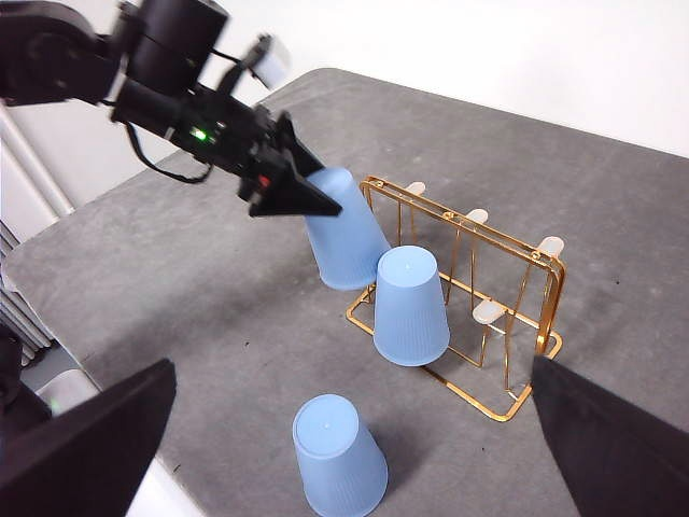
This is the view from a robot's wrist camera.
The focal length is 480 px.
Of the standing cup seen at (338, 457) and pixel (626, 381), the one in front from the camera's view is the standing cup seen at (338, 457).
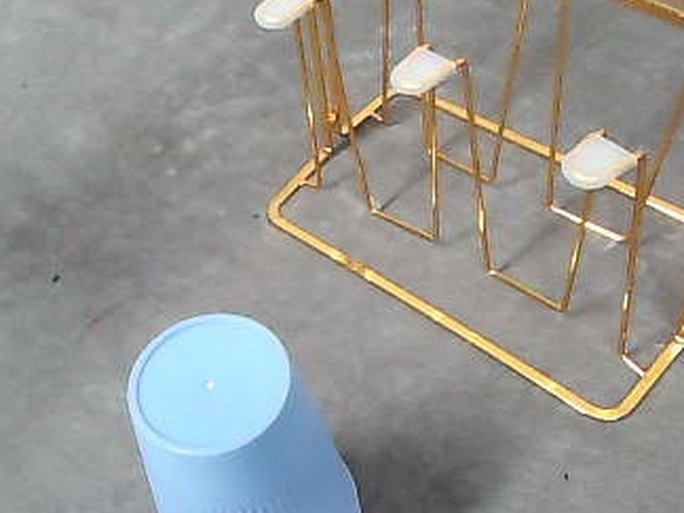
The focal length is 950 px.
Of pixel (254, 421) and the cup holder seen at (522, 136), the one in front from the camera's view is pixel (254, 421).
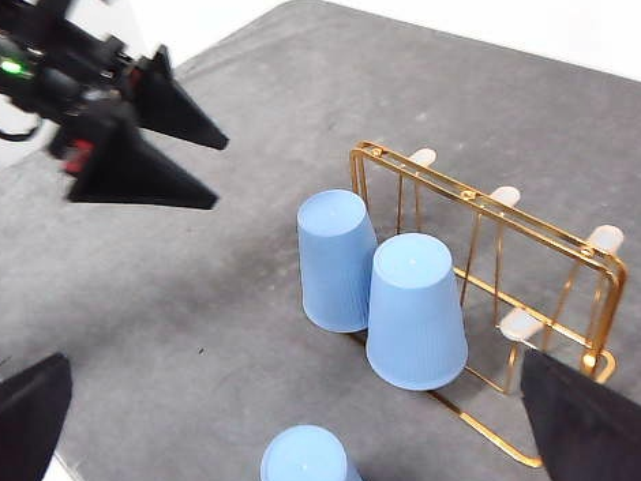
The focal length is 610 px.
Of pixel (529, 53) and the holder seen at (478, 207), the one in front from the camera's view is the holder seen at (478, 207).
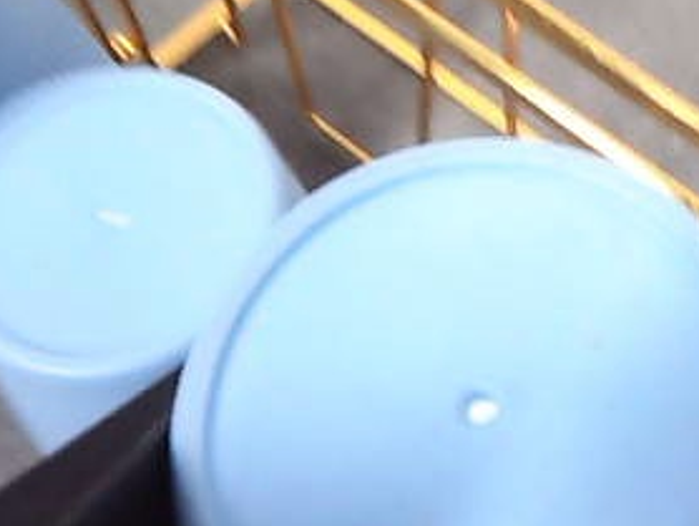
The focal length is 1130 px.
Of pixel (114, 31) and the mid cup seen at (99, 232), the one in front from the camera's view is the mid cup seen at (99, 232).
